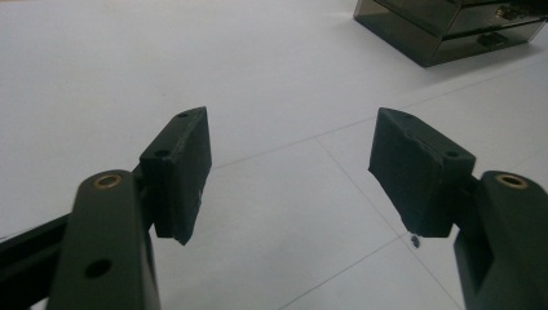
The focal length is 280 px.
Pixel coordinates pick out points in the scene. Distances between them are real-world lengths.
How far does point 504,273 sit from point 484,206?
1.8 cm

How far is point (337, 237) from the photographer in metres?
0.17

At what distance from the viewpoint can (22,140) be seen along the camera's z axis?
7.08 inches

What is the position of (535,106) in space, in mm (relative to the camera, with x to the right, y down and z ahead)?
(275, -51, 292)

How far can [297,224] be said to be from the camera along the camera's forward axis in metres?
0.17

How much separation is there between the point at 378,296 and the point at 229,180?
0.11 meters

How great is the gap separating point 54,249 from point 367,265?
0.14 meters

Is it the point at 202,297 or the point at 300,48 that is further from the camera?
the point at 300,48

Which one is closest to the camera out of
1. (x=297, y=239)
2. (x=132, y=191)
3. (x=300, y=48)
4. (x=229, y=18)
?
(x=132, y=191)

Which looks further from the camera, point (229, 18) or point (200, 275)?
point (229, 18)

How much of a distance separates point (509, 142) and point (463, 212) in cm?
23.2

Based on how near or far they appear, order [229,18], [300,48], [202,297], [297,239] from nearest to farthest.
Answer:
1. [202,297]
2. [297,239]
3. [300,48]
4. [229,18]

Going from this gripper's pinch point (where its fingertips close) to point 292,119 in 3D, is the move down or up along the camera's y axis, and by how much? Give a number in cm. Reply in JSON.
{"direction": "up", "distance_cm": 2.5}

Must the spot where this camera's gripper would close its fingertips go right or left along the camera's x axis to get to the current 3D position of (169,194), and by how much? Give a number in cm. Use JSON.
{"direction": "left", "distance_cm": 3.4}

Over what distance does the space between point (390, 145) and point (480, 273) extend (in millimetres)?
48

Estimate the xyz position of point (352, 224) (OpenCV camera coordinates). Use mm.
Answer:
(48, 43, 173)

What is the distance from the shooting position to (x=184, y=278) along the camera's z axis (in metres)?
0.14

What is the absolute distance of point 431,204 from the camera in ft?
0.27

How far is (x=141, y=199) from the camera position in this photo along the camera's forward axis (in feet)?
0.24

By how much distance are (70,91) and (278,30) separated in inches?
8.92

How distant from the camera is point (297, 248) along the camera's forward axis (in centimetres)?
15.8

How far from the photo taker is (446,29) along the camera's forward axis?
0.28m

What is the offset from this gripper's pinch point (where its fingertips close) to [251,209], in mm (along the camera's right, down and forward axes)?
(-18, 38, 62)

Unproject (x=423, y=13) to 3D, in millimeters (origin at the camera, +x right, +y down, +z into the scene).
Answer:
(160, -152, 299)

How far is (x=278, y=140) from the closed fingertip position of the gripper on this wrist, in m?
0.10

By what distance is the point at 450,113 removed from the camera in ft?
0.87

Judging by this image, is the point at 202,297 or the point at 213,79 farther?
the point at 213,79
